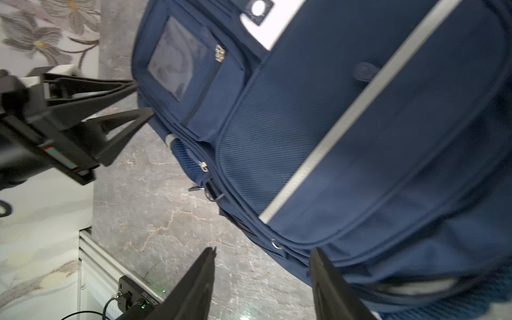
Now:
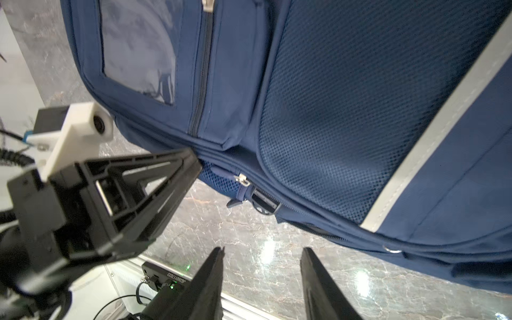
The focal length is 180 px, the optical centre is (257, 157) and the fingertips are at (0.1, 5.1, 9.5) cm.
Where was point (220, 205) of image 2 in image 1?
[214, 223]
